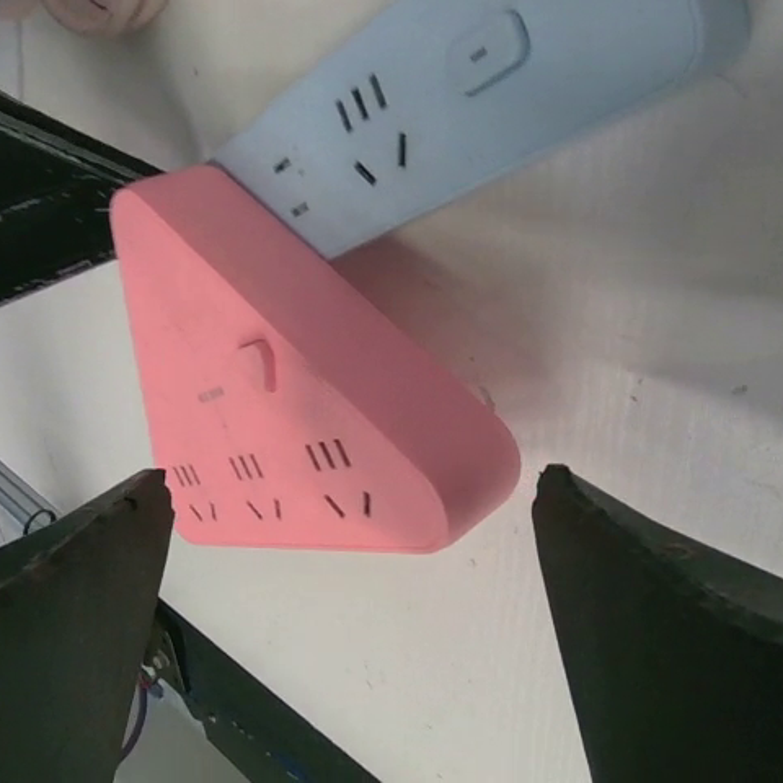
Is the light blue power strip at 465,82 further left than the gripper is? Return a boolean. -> false
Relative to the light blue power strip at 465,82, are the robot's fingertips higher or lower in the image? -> lower
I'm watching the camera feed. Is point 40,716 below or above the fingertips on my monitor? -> below
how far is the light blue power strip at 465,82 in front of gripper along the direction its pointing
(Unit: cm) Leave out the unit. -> 6.7
